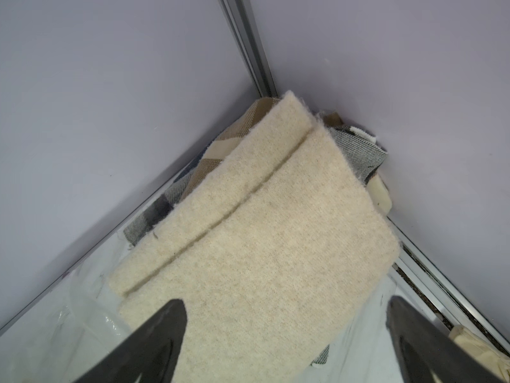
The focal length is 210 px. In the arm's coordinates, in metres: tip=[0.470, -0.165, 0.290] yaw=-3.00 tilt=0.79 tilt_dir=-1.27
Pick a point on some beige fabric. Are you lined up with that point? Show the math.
Beige fabric: pixel (273, 282)
Going straight down, the gripper lands at: (306, 283)
Error right in the picture: about -0.033 m
Error up in the picture: about 0.001 m
Picture right, in the arm's axes = (cos(yaw), sin(yaw)) = (cos(-3.00), sin(-3.00)) = (-0.990, -0.141)
Picture up, in the arm's axes = (-sin(yaw), cos(yaw)) = (0.141, -0.990)
Move = error right * picture right + error up * picture up = -0.033 * (-0.990, -0.141) + 0.001 * (0.141, -0.990) = (0.033, 0.004) m
Target = tip + move = (0.470, -0.165) + (0.033, 0.004) = (0.503, -0.161) m
Length of the move = sqrt(0.033^2 + 0.004^2) = 0.033 m
Lined up (within 0.02 m)? 0.033 >= 0.02, so no
